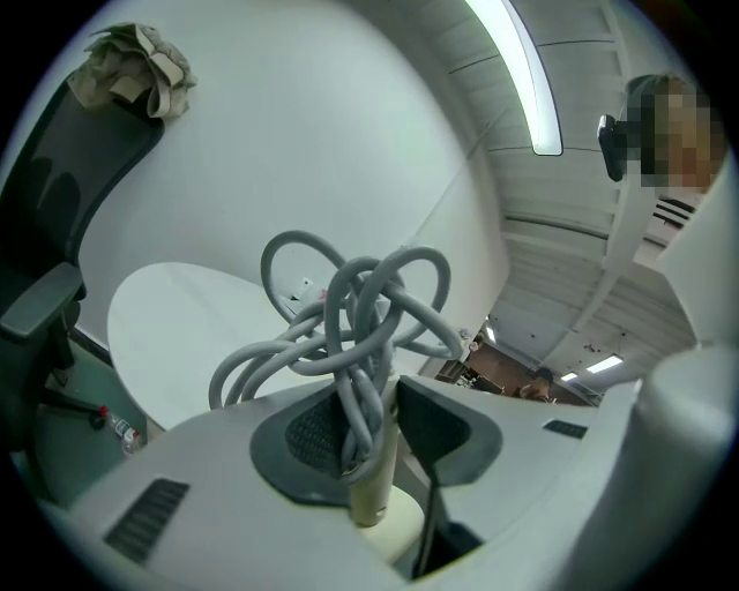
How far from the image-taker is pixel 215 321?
0.845ft

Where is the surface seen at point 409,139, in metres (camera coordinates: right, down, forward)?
(0.202, -0.794, 0.711)

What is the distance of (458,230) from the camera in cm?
114.5

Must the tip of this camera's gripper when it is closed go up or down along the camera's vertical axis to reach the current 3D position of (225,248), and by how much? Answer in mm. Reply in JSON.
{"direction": "up", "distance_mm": 208}

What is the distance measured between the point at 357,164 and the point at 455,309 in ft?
4.499

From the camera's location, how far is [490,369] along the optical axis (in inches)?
153.71

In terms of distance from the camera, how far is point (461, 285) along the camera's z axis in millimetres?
1400

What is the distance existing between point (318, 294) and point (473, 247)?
1.320 metres

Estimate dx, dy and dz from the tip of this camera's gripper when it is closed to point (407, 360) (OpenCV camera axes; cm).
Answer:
(28.7, 48.7, 121.2)

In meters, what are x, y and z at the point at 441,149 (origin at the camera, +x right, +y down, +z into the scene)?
(0.433, -0.873, 0.833)

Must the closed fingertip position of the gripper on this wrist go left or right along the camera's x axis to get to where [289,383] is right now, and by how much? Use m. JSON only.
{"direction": "left", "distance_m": 0.148}

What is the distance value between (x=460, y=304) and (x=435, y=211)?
0.902 meters

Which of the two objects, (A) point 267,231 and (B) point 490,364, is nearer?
(A) point 267,231

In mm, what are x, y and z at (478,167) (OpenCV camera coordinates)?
(850, -985, 1060)

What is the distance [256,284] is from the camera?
0.590 m

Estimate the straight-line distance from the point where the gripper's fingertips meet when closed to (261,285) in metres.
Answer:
0.650

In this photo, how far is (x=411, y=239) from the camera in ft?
2.992

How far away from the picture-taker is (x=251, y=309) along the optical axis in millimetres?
393

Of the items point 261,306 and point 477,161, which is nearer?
point 261,306

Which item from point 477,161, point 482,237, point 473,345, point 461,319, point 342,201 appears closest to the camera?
point 342,201

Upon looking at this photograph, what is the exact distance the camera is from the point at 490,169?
3.768 feet

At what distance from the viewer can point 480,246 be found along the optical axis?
1.390m

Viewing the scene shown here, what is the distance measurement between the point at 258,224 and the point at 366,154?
1.771 ft

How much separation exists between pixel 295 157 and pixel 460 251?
1213mm

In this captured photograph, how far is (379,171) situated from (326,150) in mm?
258

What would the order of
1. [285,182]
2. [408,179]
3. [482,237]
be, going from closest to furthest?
[285,182], [408,179], [482,237]

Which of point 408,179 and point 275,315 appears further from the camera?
point 408,179
